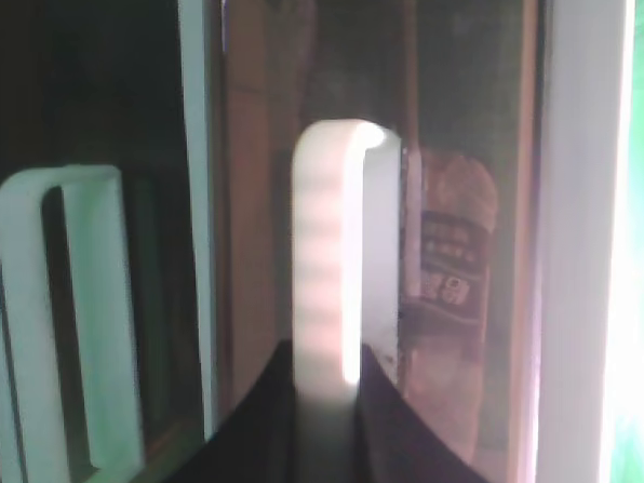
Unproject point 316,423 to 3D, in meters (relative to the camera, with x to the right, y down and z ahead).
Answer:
(-0.001, 0.032, 0.096)

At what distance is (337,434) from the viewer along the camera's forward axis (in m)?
0.096

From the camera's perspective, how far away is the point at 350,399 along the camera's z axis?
9.4cm

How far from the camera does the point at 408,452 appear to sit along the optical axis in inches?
3.01

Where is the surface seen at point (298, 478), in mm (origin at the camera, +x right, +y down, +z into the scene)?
(-4, 42, 97)

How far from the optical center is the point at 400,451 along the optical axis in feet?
0.251

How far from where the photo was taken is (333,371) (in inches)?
3.72

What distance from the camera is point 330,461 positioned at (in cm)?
9.6

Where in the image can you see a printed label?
(446,276)

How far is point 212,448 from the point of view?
3.02 inches

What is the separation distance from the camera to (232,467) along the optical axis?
7.2 cm
